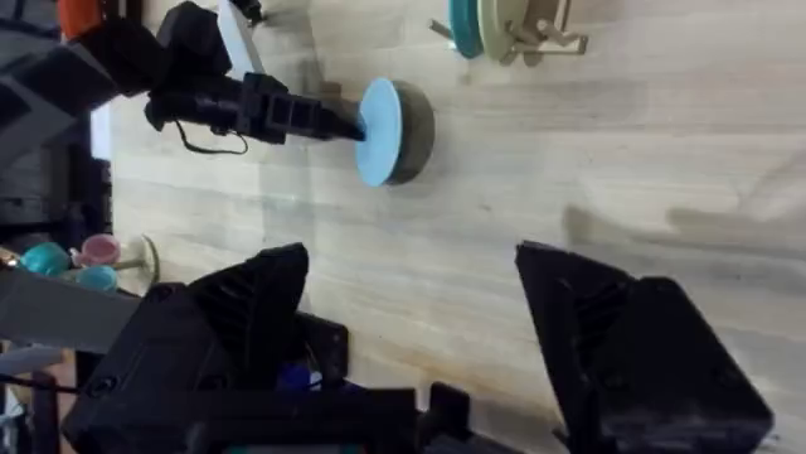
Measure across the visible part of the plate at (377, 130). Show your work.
Real size ≈ 11.2 cm
Edge pixels: (375, 186), (385, 78)
Apparent size = √((385 − 375)² + (186 − 78)²) = 108 px
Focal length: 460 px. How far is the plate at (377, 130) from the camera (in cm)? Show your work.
Depth = focal length × real size / apparent size = 460 × 11.2 / 108 = 47.7 cm
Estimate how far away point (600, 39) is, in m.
0.385
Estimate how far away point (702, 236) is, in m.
0.354
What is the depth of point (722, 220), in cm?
34.5
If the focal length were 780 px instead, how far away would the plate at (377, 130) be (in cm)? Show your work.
Depth = focal length × real size / apparent size = 780 × 11.2 / 108 = 80.9 cm
